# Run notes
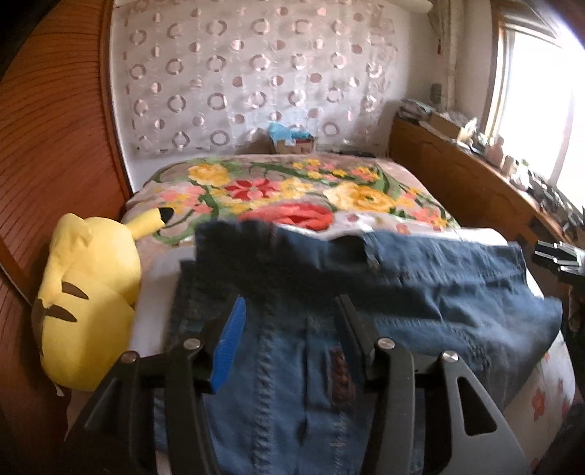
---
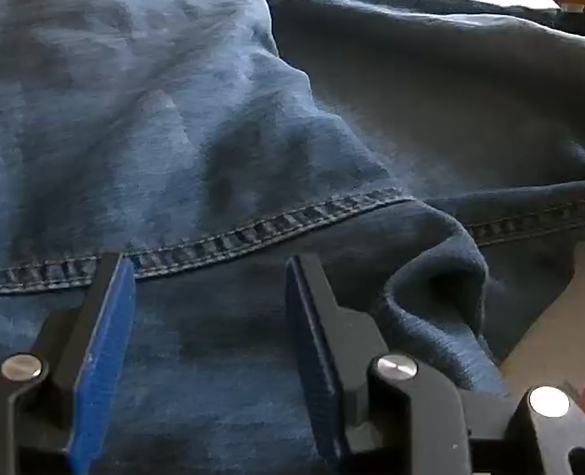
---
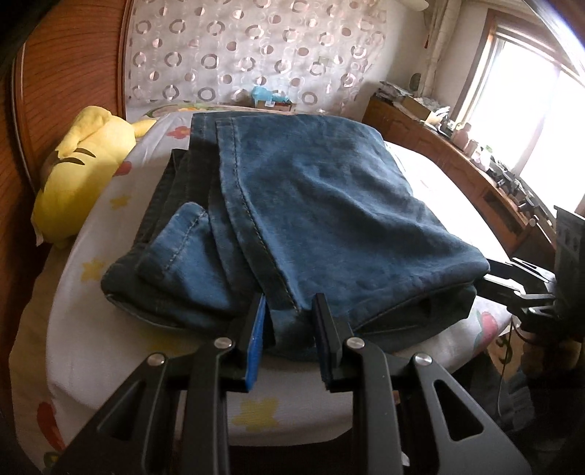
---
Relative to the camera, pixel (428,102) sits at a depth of one thousand four hundred forty-six millimetres.
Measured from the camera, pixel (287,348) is one hundred ten millimetres away.
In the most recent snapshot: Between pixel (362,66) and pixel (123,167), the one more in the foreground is pixel (123,167).
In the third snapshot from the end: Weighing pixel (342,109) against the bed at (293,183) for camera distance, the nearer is the bed at (293,183).
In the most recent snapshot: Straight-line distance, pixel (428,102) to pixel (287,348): two thousand two hundred sixty-five millimetres.
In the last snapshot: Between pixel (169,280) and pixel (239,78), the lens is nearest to pixel (169,280).
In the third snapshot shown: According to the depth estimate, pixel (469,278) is one hundred thirty-three millimetres from the camera.
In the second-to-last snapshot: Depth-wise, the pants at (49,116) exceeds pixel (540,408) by one hundred six millimetres.
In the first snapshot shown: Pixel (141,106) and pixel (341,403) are two thousand thirty-one millimetres apart.
